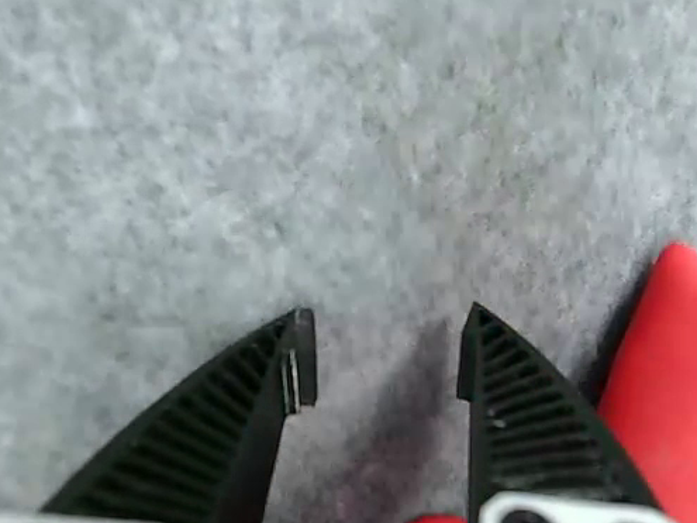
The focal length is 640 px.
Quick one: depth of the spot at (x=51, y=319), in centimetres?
10.0
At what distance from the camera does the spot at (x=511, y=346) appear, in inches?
4.4
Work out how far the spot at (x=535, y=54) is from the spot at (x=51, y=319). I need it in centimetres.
9.6
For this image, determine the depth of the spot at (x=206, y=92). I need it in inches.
3.8
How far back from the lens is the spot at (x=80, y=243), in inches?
3.8
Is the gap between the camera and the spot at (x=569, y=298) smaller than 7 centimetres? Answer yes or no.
no
